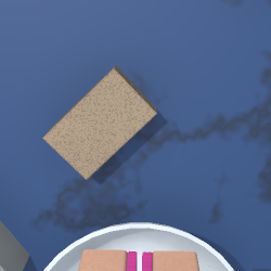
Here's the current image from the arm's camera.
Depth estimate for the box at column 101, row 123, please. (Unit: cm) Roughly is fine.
32 centimeters

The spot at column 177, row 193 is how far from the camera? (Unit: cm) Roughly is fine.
36 centimeters

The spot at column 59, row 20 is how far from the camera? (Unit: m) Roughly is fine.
0.33 meters

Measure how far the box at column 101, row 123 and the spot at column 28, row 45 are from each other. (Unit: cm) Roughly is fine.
7 centimeters

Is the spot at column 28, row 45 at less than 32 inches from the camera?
Yes

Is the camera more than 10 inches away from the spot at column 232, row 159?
Yes

